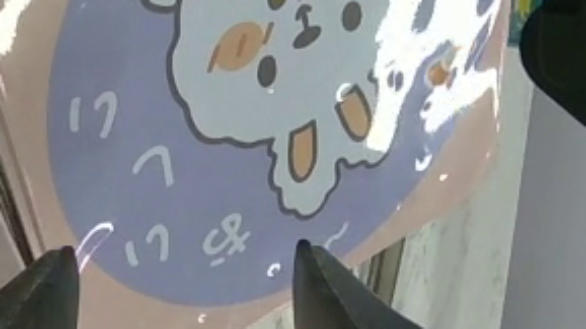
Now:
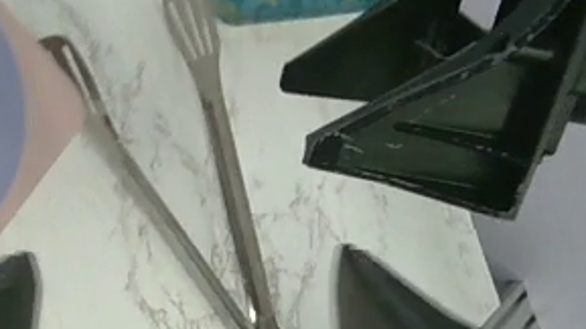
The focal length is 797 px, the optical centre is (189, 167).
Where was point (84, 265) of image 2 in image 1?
hidden
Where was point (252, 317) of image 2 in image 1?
out of view
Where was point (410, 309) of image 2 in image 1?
on the gripper
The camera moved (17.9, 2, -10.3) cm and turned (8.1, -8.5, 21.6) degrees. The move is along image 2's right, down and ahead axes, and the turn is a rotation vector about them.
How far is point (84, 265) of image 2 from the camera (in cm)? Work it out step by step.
Match in image 1: hidden, so can't triangulate
Depth ≈ 48.4 cm
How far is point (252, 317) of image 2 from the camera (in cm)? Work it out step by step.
Match in image 1: out of view, so can't triangulate
Depth ≈ 57.5 cm
